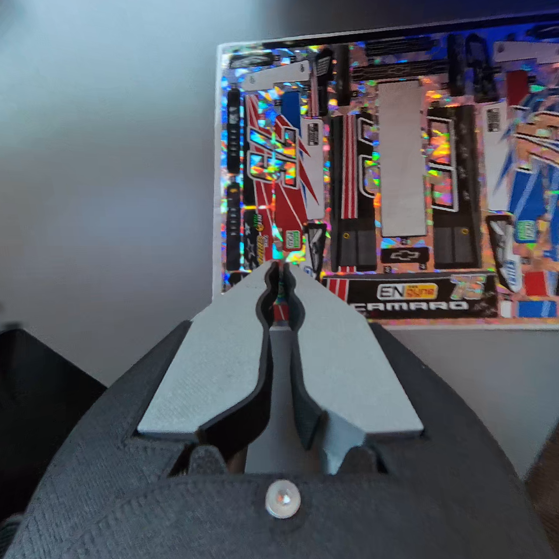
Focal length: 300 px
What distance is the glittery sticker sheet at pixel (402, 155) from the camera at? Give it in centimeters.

15.8

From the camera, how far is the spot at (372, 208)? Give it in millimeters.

156

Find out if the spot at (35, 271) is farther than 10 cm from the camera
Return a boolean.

true

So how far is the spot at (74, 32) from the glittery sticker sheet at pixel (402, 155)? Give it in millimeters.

210

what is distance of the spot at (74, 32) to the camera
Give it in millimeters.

190

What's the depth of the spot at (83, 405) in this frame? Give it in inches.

6.8

